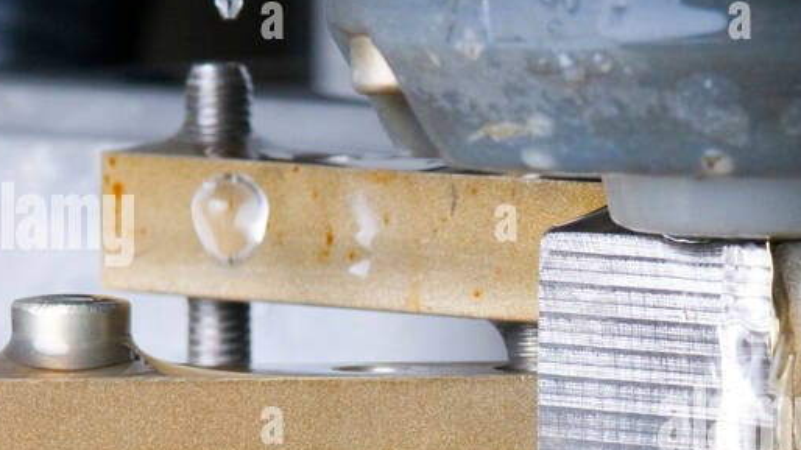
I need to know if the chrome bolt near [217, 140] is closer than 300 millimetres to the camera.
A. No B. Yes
A. No
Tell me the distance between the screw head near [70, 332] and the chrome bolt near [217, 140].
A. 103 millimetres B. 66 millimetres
B. 66 millimetres
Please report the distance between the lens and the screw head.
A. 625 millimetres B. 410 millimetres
B. 410 millimetres
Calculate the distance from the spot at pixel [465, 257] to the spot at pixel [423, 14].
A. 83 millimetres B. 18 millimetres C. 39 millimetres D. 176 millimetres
A. 83 millimetres
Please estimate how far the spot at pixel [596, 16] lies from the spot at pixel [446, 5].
16 millimetres
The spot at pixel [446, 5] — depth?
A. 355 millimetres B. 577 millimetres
A. 355 millimetres
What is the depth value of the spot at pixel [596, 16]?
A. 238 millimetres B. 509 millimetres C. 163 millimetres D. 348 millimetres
D. 348 millimetres
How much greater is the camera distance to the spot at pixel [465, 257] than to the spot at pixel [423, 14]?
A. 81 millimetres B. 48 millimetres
A. 81 millimetres
